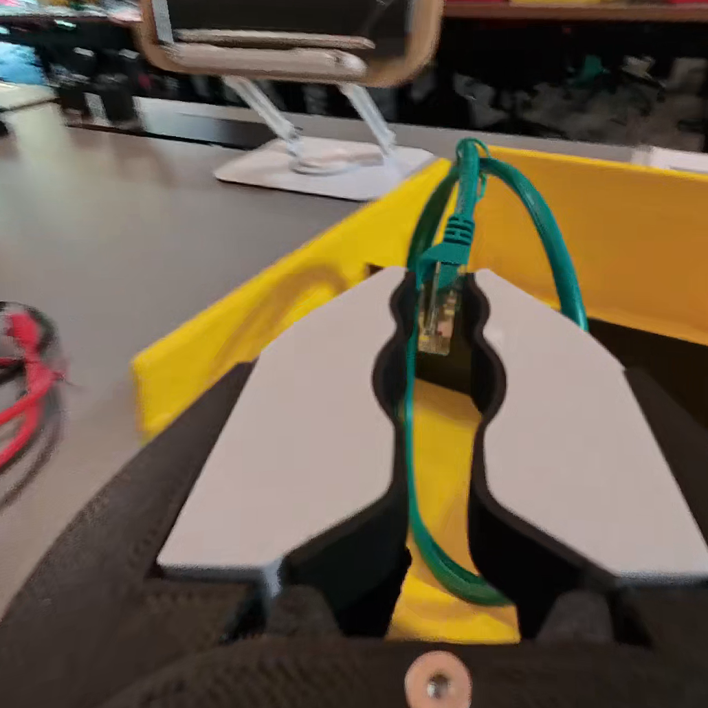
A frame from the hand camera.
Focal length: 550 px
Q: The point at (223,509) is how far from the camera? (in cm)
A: It's about 7.6 centimetres away.
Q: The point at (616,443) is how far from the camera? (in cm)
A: It's about 7.8 centimetres away.
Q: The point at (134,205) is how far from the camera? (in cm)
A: It's about 62.2 centimetres away.
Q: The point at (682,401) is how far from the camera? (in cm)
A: It's about 23.7 centimetres away.
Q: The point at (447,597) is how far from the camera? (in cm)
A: It's about 23.0 centimetres away.
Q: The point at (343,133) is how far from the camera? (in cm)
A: It's about 76.9 centimetres away.
